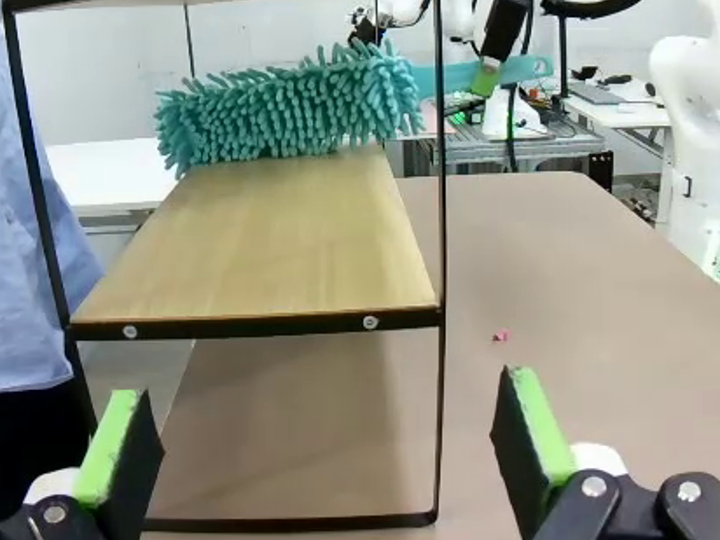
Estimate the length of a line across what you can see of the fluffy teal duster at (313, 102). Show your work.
Real size ≈ 27.9 cm
Edges: (157, 136), (415, 81)
Apparent size = √((415 - 157)² + (136 - 81)²) = 264 px
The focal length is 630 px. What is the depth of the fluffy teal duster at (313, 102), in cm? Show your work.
Depth = focal length × real size / apparent size = 630 × 27.9 / 264 = 66.6 cm
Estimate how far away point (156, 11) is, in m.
3.461
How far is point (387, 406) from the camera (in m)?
0.495
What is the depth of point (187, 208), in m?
0.509
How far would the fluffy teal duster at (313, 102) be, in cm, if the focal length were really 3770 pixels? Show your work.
Depth = focal length × real size / apparent size = 3770 × 27.9 / 264 = 398.4 cm
